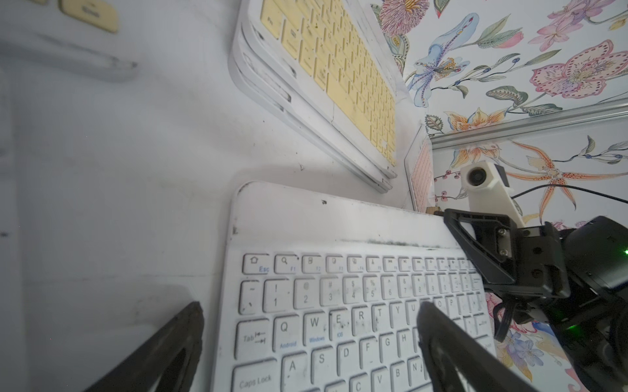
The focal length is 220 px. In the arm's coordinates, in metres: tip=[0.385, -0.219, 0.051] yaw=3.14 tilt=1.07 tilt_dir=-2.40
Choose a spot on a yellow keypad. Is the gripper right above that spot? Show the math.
Yellow keypad: pixel (312, 27)
Going straight down, the gripper lands at: (283, 307)
Gap right in the image ≈ 0.032 m
Gap up in the image ≈ 0.171 m
Image right, in the arm's axes = (cos(yaw), sin(yaw)) = (cos(3.14), sin(3.14)) = (-1.000, 0.002)
Image up, in the arm's axes = (-sin(yaw), cos(yaw)) = (-0.002, -1.000)
Move = gap right * image right + gap up * image up = 0.032 * (-1.000, 0.002) + 0.171 * (-0.002, -1.000) = (-0.032, -0.171) m
New position = tip + move = (0.385, -0.219) + (-0.032, -0.171) = (0.353, -0.390) m
Length of the move = sqrt((-0.032)^2 + (-0.171)^2) = 0.174 m
Lined up (within 0.02 m)? 0.174 >= 0.02, so no
